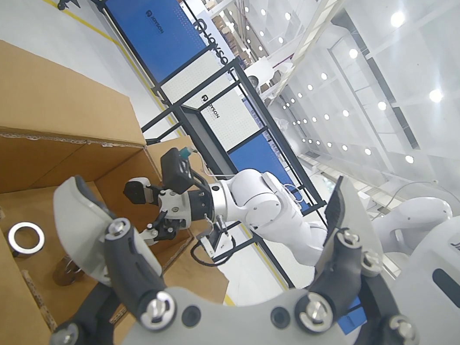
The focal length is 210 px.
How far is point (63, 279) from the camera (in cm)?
30.1
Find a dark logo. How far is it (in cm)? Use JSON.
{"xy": [149, 13], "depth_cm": 280.3}
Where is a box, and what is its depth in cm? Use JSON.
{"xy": [43, 123], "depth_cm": 24.1}
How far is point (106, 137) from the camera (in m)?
0.342
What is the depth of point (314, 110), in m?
5.954
